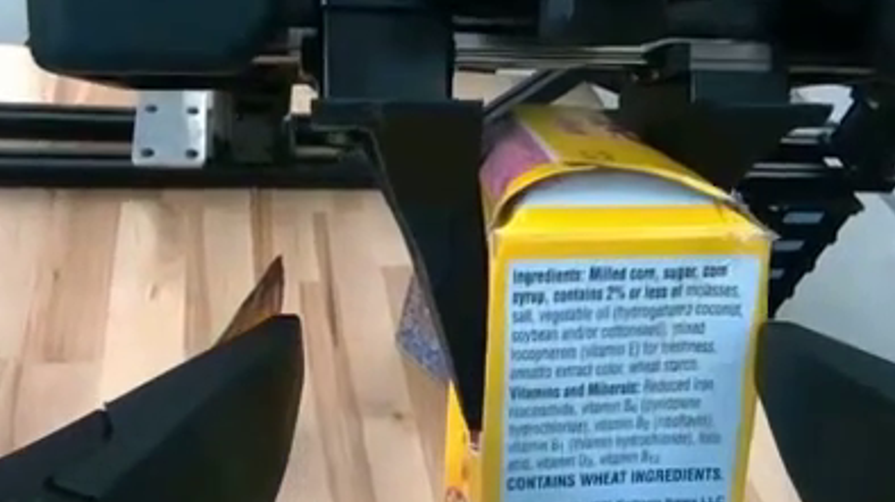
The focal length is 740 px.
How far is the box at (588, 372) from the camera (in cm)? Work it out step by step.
Physical size ≈ 4.0 cm
Edges: (488, 362), (754, 391)
Size in the image = √((754 - 488)² + (391 - 362)²) = 268 px
Depth = focal length · physical size / size in the image = 740 · 4.0 / 268 = 11.0 cm
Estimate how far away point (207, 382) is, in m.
0.082
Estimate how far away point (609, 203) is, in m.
0.107
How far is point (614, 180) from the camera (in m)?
0.112
